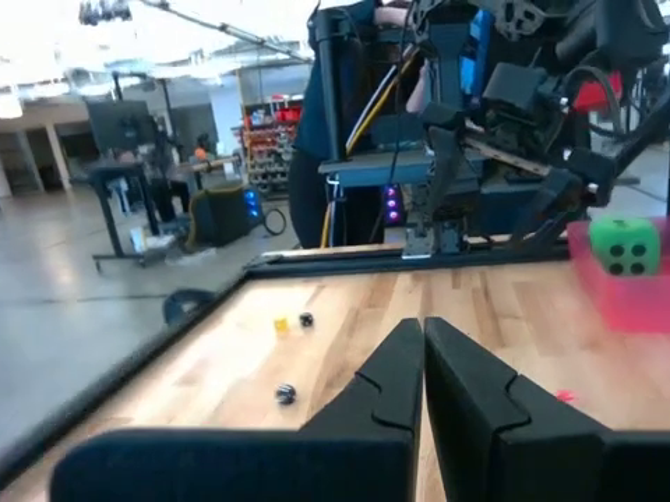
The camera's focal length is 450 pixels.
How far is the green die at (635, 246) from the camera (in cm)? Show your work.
True size ~ 8.4 cm
Opposite edges: (591, 246), (660, 246)
Apparent size = 660 - 591 = 69 px
Distance = focal length * true size / apparent size = 450 * 8.4 / 69 = 54.8 cm
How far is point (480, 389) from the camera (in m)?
0.069
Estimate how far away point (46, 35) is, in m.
4.691
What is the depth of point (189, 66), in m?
4.830
